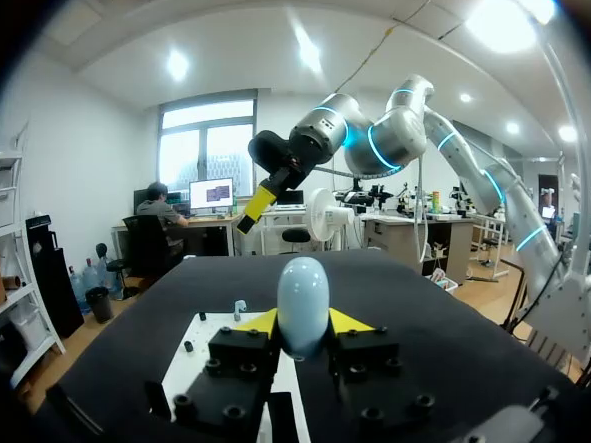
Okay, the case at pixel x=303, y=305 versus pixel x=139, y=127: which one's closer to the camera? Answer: case at pixel x=303, y=305
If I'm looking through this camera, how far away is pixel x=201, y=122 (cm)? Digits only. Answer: 261.2
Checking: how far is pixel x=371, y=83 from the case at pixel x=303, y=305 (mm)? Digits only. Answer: 3007
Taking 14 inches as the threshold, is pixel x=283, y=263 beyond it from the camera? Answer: Yep
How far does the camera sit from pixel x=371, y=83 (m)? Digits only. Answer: 2.219
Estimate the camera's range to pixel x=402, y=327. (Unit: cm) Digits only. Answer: 25.9
